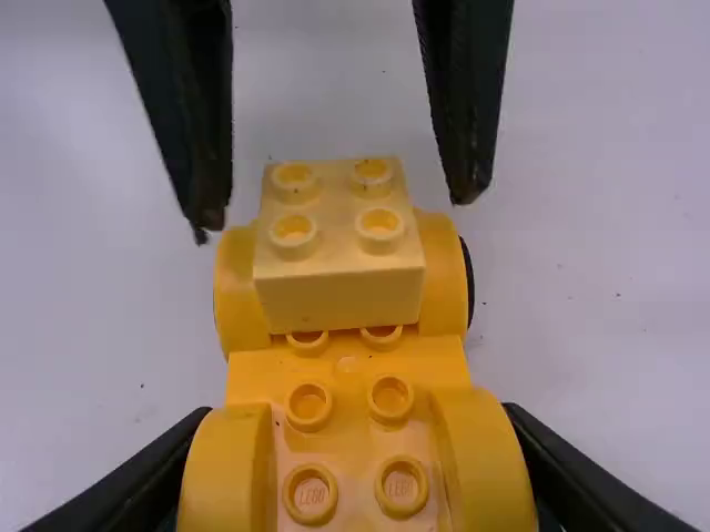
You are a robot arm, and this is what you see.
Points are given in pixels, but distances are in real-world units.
[request] what is distance between point x=560, y=89 and point x=675, y=84
[reply] Around 52 millimetres
[request] which is nearer, point x=675, y=84 or point x=485, y=102
[reply] Point x=485, y=102
[request] Distance from point x=408, y=316 to point x=521, y=203?
[reply] Around 83 millimetres
[request] Work out how far point x=521, y=203 is from the camera's viewpoint.
[reply] Around 151 millimetres
[request] Range to point x=408, y=316?
[reply] Around 91 millimetres
[request] Now find how far point x=145, y=44 is from point x=660, y=437.
[reply] Around 133 millimetres
